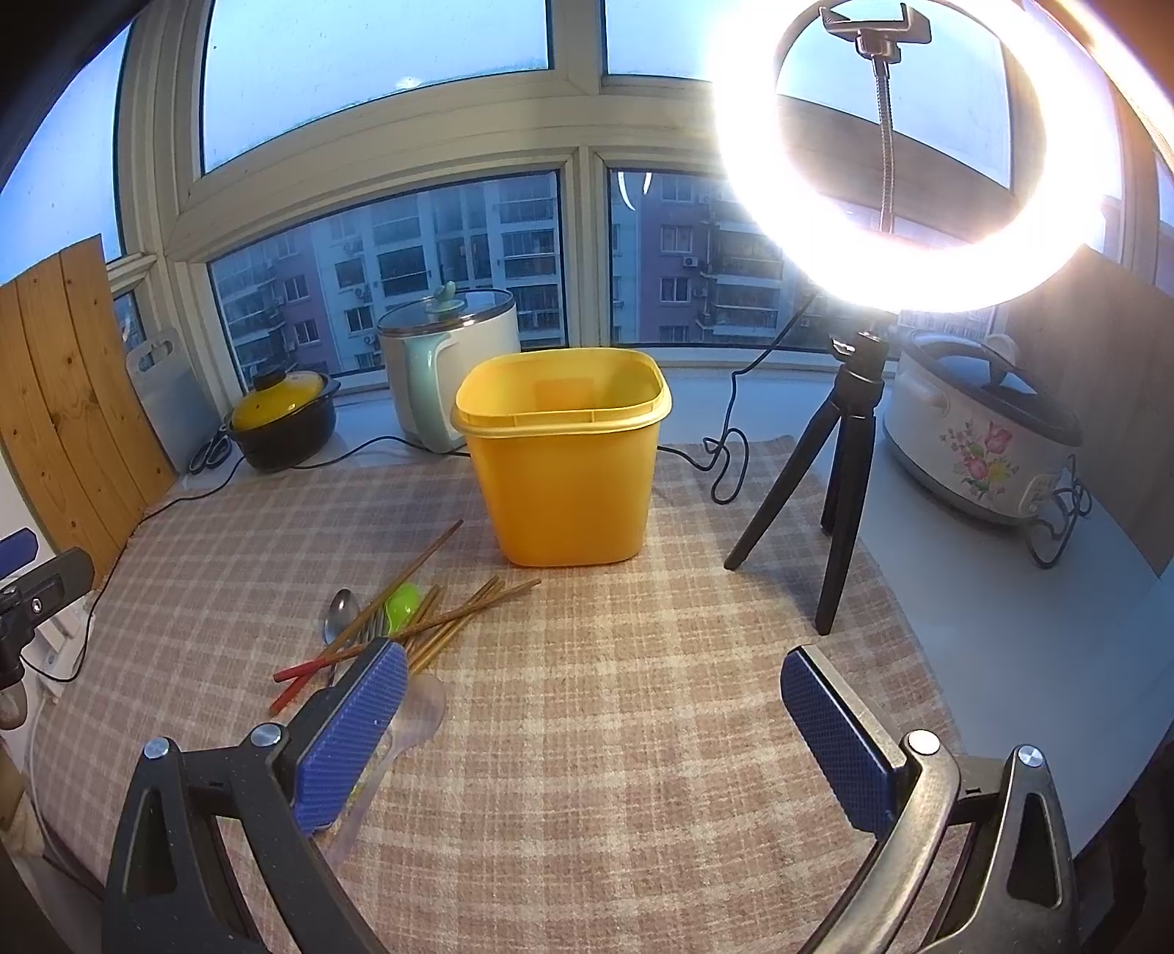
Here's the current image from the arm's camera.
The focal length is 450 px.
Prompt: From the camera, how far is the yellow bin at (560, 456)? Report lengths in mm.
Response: Roughly 279 mm.

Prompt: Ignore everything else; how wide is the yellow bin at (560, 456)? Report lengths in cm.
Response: Roughly 12.1 cm.

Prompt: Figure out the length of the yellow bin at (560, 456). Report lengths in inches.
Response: Roughly 6.9 in.

